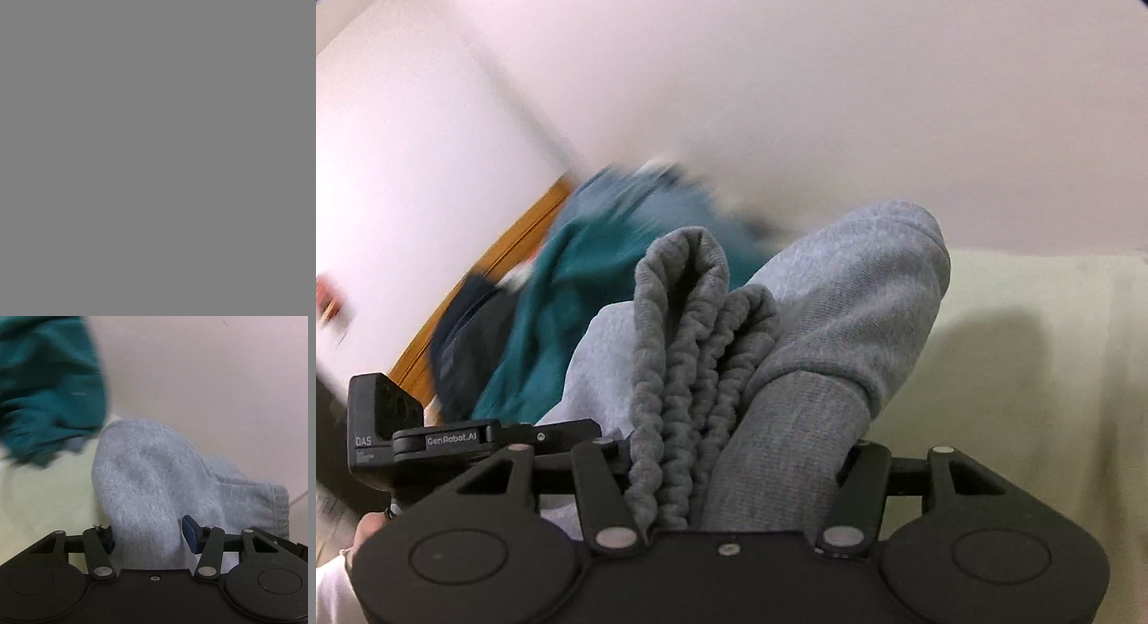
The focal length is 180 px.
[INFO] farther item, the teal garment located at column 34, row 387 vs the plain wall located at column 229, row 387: The plain wall
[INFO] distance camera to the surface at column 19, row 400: 21.6 cm
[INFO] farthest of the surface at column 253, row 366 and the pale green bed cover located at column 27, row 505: The surface at column 253, row 366
